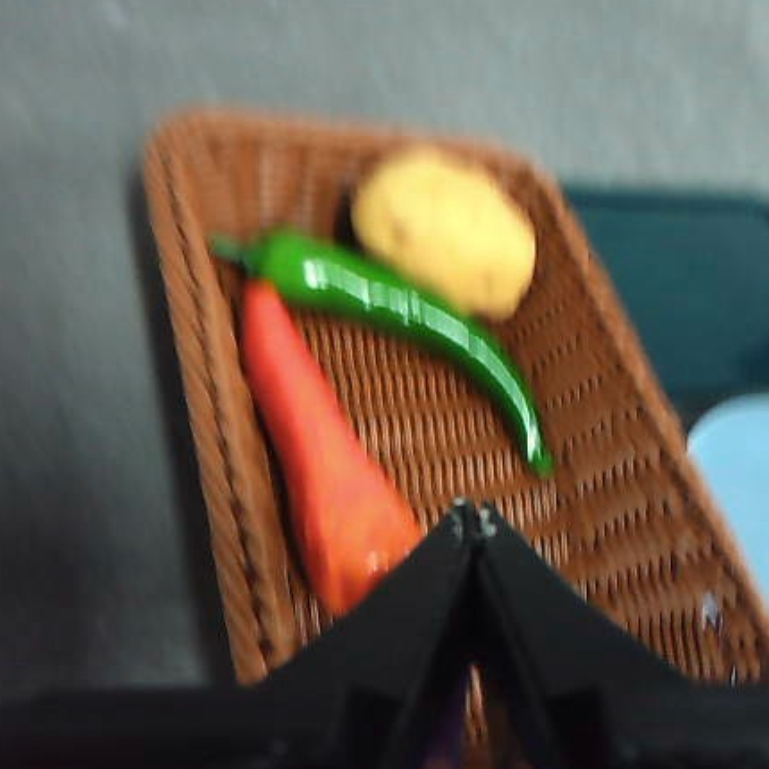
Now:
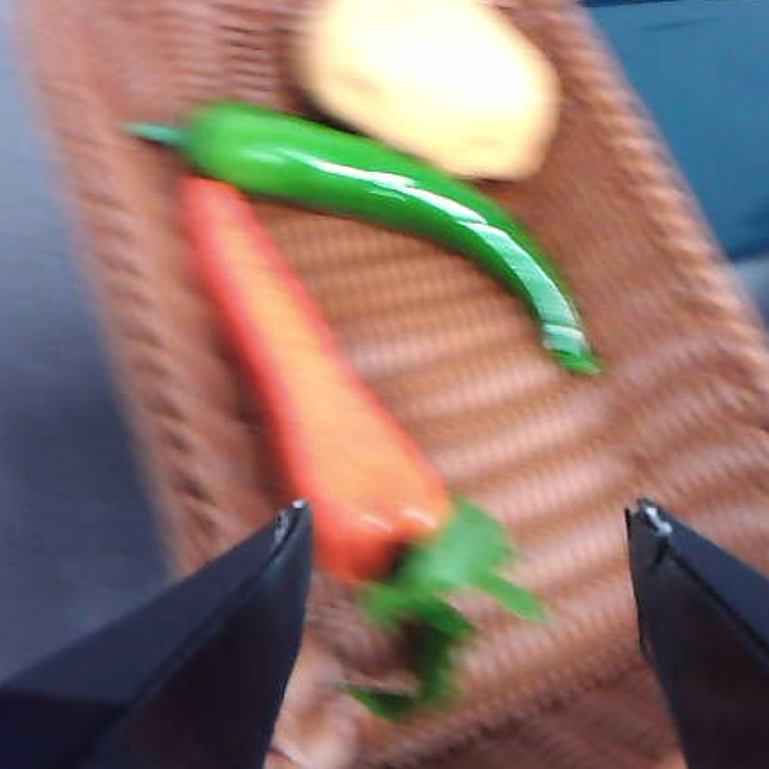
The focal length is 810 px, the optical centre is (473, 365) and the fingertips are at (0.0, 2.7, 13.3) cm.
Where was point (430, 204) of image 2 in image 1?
[434, 326]
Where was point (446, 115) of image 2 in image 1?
[455, 261]
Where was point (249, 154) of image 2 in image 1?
[297, 271]
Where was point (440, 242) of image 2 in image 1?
[438, 356]
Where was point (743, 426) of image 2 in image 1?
[673, 525]
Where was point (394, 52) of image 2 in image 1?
[423, 213]
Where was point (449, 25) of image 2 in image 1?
[465, 198]
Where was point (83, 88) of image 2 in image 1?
[188, 208]
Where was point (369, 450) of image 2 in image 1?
[366, 501]
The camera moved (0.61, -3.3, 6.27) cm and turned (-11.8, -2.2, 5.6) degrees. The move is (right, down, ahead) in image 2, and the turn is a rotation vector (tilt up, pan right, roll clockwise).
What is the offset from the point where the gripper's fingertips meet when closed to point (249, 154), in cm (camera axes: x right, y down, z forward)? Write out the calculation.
Match in image 1: (297, 271)
Lens distortion: small
Corrected for the turn = (297, 271) rotated by (11.8, 2.2, -5.6) degrees = (305, 114)
Parallax in x = 305 - 249 = 56 px
Pixels from centre = 305 - 473 = -168 px
Depth = (focal length × move right - pixels from centre × move ahead) / parallax = (810 × 0.61 - (-168) × 6.27) / 56 = (494.1 - (-1053.36)) / 56 = 1547.46 / 56 = 27.6 cm
Right of the camera = (x - centre x) × depth / focal length = (249 - 473) × 27.6 / 810 = -7.6 cm
Down from the camera = (y - centre y) × depth / focal length = (154 - 365) × 27.6 / 810 = -7.2 cm
From the fingertips = (right, down, depth) - fingertips = (-7.6, -7.2, 27.6) - (0.0, 2.7, 13.3) = (-7.6, -9.9, 14.3) cm
Between the fingers? no
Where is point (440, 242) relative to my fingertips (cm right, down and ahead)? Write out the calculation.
Match in image 1: (438, 356)
Lens distortion: small
Corrected for the turn = (438, 356) rotated by (11.8, 2.2, -5.6) degrees = (460, 189)
Parallax in y = 189 - 242 = -53 px
Pixels from centre = 189 - 365 = -176 px
Depth = (focal length × move down - pixels from centre × move ahead) / parallax = (810 × (-3.3) - (-176) × 6.27) / (-53) = (-2673 - (-1103.52)) / (-53) = -1569.48 / (-53) = 29.6 cm
Right of the camera = (x - centre x) × depth / focal length = (440 - 473) × 29.6 / 810 = -1.2 cm
Down from the camera = (y - centre y) × depth / focal length = (242 - 365) × 29.6 / 810 = -4.5 cm
From the fingertips = (right, down, depth) - fingertips = (-1.2, -4.5, 29.6) - (0.0, 2.7, 13.3) = (-1.2, -7.2, 16.3) cm
Between the fingers? no
